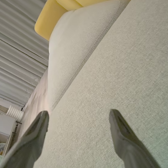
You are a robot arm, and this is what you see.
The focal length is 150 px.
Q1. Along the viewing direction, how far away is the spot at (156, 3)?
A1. Measured from the camera, the spot at (156, 3) is 0.27 m away.

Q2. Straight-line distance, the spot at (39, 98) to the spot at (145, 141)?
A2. In the real scene, the spot at (39, 98) and the spot at (145, 141) are separated by 2.80 m, point to point.

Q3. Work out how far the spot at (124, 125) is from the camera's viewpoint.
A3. The camera depth at the spot at (124, 125) is 0.09 m.

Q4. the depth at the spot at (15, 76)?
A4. The spot at (15, 76) has a depth from the camera of 3.80 m.

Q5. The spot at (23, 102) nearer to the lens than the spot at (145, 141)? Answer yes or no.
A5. no

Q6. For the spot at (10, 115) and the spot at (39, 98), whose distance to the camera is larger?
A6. Between the spot at (10, 115) and the spot at (39, 98), the one lying at greater depth is the spot at (10, 115).

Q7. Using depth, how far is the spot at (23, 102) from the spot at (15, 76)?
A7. The spot at (23, 102) and the spot at (15, 76) are 0.75 m apart.

